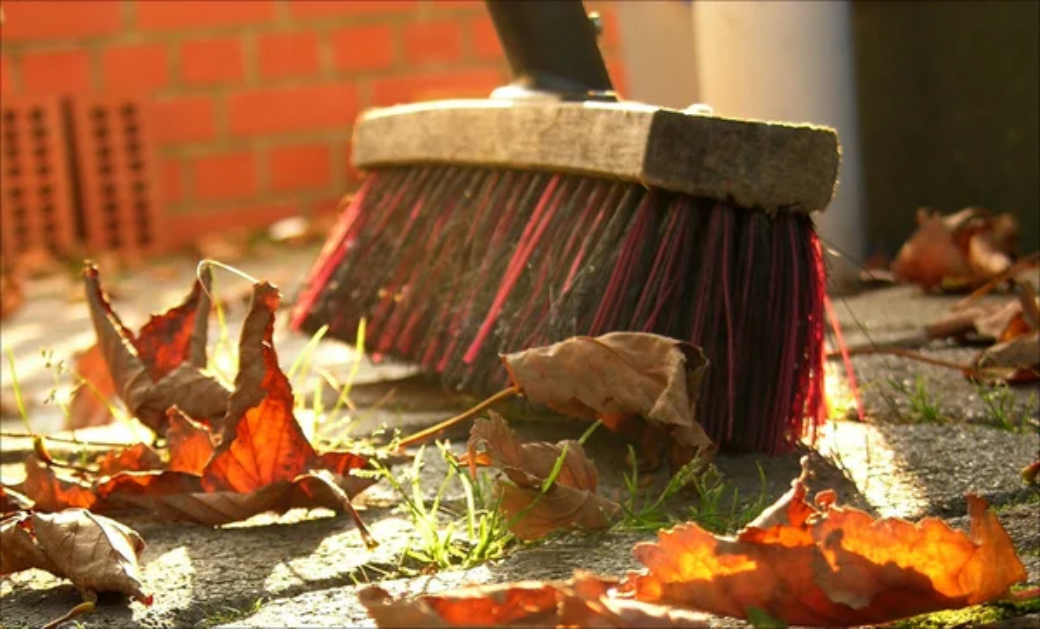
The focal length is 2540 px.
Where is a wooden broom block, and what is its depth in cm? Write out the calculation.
Location: (612, 148)
Endpoints: (356, 127), (834, 165)
Span in the image = sqrt((834 - 356)**2 + (165 - 127)**2) = 480 px
Real span ~ 21.0 cm
Depth = focal length * real span / span in the image = 2540 * 21.0 / 480 = 111.1 cm
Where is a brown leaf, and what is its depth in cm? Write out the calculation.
Location: (619, 382)
Endpoints: (503, 359), (697, 397)
Span in the image = sqrt((697 - 503)**2 + (397 - 359)**2) = 198 px
Real span ~ 8.0 cm
Depth = focal length * real span / span in the image = 2540 * 8.0 / 198 = 102.6 cm
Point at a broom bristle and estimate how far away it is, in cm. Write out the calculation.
Location: (579, 281)
Endpoints: (330, 245), (819, 323)
Span in the image = sqrt((819 - 330)**2 + (323 - 245)**2) = 495 px
Real span ~ 22.3 cm
Depth = focal length * real span / span in the image = 2540 * 22.3 / 495 = 114.4 cm
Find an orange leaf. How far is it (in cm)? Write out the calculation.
Location: (259, 413)
Endpoints: (255, 489), (266, 283)
Span in the image = sqrt((266 - 255)**2 + (489 - 283)**2) = 206 px
Real span ~ 8.2 cm
Depth = focal length * real span / span in the image = 2540 * 8.2 / 206 = 101.1 cm
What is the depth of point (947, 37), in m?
1.59
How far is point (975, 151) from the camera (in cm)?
159.6
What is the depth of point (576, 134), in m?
1.16
